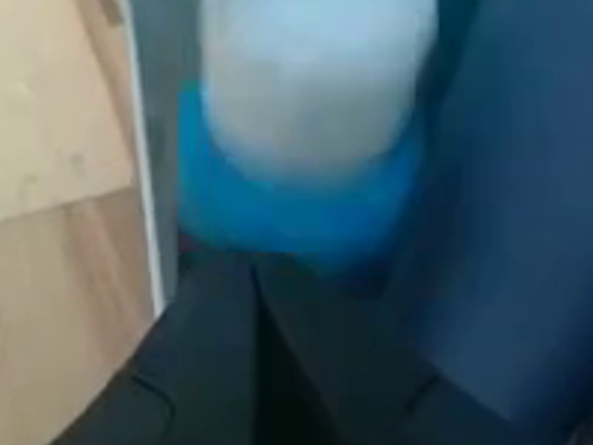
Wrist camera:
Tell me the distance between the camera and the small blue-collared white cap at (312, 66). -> 0.105 metres.
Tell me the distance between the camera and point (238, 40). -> 0.106 metres.
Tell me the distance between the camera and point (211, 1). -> 0.109 metres.
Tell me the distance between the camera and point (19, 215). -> 0.210 metres.
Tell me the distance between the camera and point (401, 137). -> 0.123 metres.
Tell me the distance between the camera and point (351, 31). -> 0.106 metres.
